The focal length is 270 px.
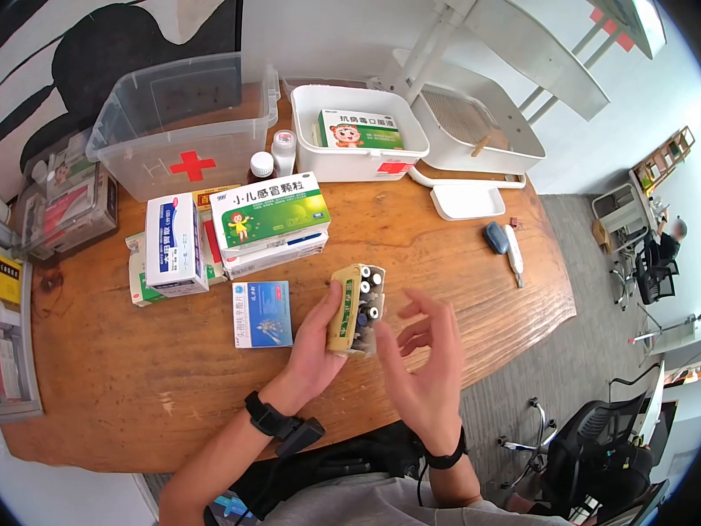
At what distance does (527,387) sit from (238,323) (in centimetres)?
180.6

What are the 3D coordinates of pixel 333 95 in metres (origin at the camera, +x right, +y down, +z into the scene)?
(-0.027, -0.294, 0.407)

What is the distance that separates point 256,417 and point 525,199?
0.79m

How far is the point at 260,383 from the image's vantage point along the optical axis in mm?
331

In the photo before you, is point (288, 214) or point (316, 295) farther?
point (316, 295)

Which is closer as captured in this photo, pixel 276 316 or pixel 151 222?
pixel 151 222

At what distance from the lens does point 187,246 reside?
251 mm

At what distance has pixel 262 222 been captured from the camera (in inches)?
11.93

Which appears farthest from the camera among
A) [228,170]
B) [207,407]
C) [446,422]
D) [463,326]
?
[463,326]

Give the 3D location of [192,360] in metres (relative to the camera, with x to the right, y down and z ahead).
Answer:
(-0.217, 0.137, 0.308)

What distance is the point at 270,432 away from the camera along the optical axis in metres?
0.27

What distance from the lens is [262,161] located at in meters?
0.32

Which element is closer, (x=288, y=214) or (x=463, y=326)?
(x=288, y=214)

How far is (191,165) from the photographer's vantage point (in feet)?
1.00

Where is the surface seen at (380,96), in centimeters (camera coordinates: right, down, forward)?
(5.8, -29.9, 41.7)

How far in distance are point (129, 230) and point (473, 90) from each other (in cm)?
94.1

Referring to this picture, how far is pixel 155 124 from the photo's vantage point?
1.162ft

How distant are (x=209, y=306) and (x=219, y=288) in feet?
0.10

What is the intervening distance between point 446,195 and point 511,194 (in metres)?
0.27

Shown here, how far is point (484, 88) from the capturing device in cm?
62.6

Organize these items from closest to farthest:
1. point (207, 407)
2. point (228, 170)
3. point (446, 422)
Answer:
point (446, 422) → point (207, 407) → point (228, 170)

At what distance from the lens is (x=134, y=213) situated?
33.0cm

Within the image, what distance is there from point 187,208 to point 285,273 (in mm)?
172
